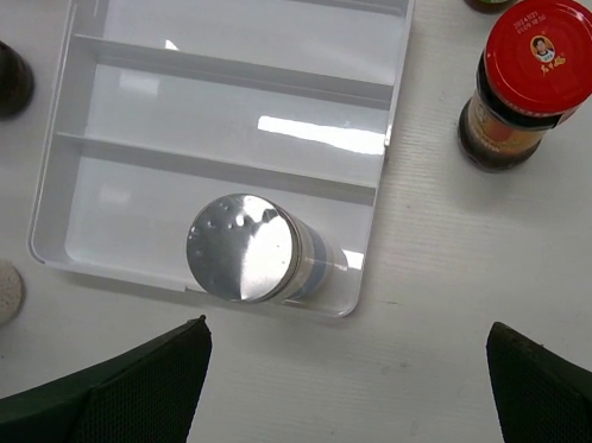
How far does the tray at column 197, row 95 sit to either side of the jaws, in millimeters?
Measured left/right from the fingertips, the tray at column 197, row 95 sits 139 mm to the left.
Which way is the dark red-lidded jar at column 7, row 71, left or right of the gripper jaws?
Aligning the TCP with the dark red-lidded jar at column 7, row 71 requires a shift to the left.
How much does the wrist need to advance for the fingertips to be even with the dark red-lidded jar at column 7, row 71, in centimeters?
For the fingertips to be even with the dark red-lidded jar at column 7, row 71, the arm must advance 29.4 cm.
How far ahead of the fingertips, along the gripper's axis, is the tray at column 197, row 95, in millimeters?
Ignoring sideways offset, the tray at column 197, row 95 is ahead of the fingertips along the approach axis by 289 mm.
